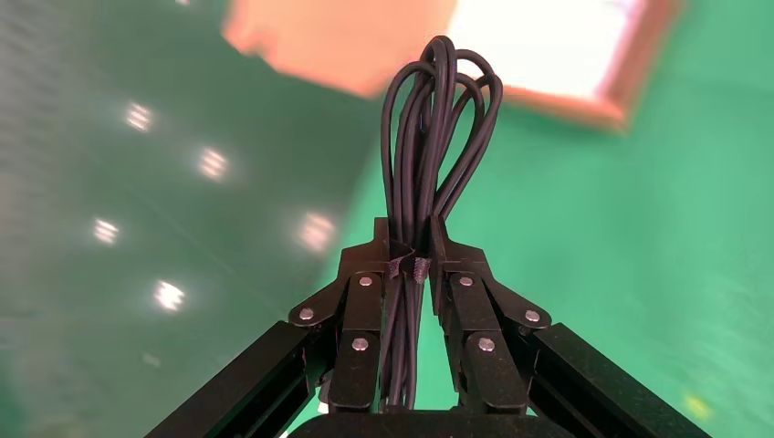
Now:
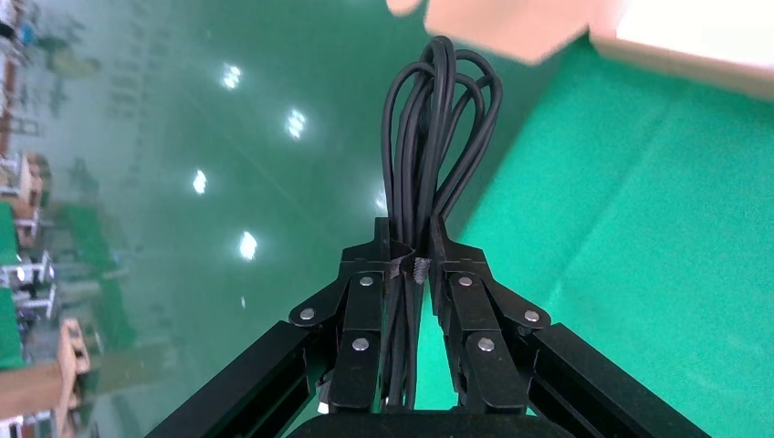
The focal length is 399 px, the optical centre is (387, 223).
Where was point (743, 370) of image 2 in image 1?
hidden
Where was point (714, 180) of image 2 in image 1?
[538, 202]
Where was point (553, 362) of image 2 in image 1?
on the gripper
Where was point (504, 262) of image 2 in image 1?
hidden
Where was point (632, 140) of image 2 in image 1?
hidden
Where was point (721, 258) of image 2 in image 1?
[553, 275]
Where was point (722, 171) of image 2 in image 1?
[543, 193]
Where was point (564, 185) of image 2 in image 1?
hidden
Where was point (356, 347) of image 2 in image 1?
on the gripper
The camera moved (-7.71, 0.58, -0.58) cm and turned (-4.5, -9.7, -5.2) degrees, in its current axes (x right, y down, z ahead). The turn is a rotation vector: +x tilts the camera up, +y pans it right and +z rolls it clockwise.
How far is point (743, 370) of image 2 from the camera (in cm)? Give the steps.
Same point in image 1: hidden, so can't triangulate
Depth by eye ~ 31.0 cm
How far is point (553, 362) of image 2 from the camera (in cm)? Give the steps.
Same point in image 1: it moves with the camera, so can't triangulate
Depth by eye ~ 9.6 cm
